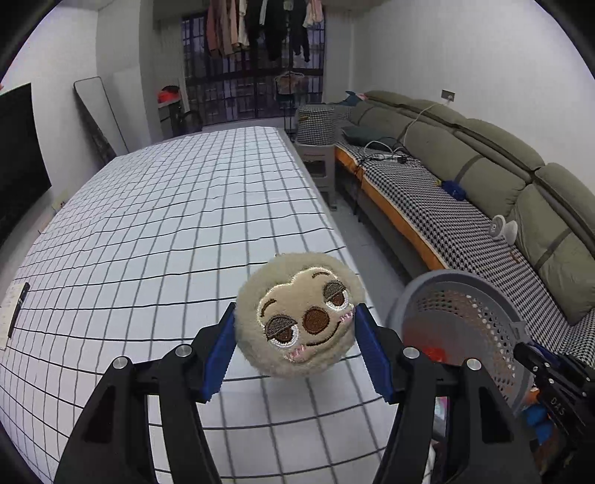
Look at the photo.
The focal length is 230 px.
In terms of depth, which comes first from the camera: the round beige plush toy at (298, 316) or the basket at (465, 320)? the round beige plush toy
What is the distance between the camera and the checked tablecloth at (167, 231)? roughly 33.3 cm
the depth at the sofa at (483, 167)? roughly 97.4 cm
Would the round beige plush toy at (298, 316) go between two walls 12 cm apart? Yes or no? yes
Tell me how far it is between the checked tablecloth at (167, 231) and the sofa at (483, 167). roughly 155.8 cm
